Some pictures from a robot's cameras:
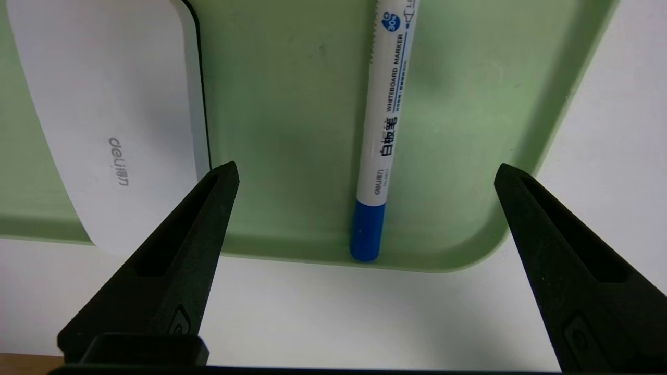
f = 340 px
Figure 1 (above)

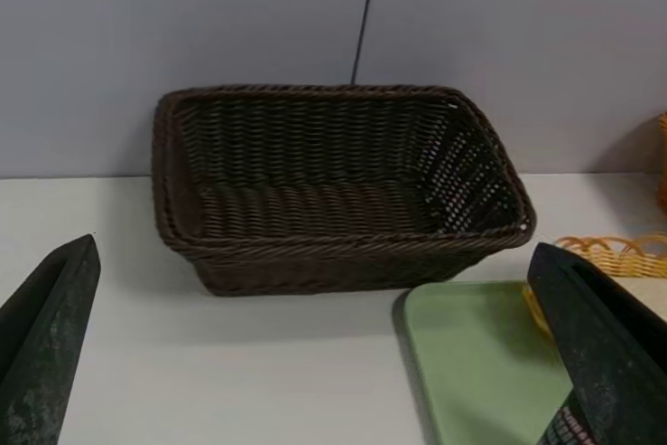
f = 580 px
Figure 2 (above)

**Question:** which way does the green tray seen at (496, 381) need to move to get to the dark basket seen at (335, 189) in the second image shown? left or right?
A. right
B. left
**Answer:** B.

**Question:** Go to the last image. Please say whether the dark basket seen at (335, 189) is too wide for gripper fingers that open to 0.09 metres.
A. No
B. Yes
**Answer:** B.

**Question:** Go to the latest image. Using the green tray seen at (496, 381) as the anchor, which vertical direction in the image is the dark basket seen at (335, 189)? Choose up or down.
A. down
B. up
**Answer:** B.

